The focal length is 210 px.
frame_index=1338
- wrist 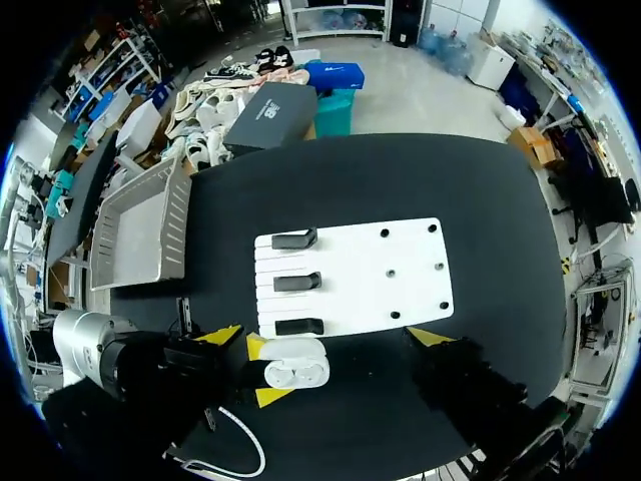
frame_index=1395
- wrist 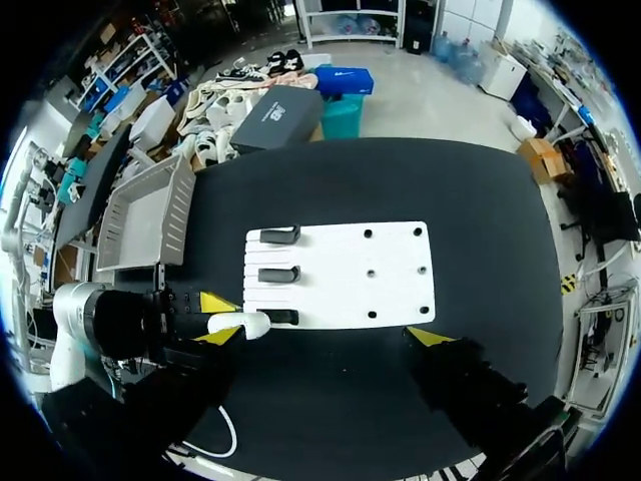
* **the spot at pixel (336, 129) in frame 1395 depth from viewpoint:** 109.0 centimetres
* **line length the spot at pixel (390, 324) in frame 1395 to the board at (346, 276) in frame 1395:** 9.7 centimetres
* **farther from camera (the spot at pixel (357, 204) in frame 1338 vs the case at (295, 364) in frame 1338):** the spot at pixel (357, 204) in frame 1338
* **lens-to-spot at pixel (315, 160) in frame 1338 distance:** 35.6 centimetres
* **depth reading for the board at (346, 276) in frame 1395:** 30.8 centimetres
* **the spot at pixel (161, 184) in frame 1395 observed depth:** 40.6 centimetres
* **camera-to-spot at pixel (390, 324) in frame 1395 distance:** 28.5 centimetres
